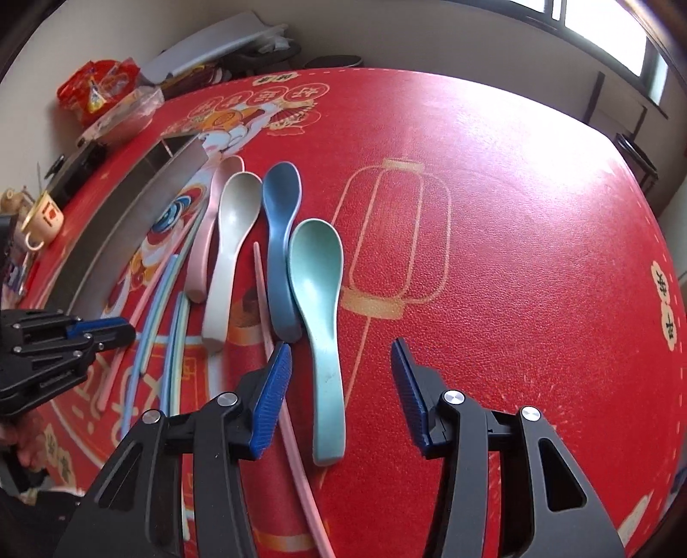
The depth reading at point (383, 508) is 10cm.
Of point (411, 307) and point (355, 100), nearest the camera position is point (411, 307).
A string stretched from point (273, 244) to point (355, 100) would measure 27cm.
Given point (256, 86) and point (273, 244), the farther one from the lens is point (256, 86).
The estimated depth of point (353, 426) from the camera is 13cm.
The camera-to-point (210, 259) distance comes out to 18cm.
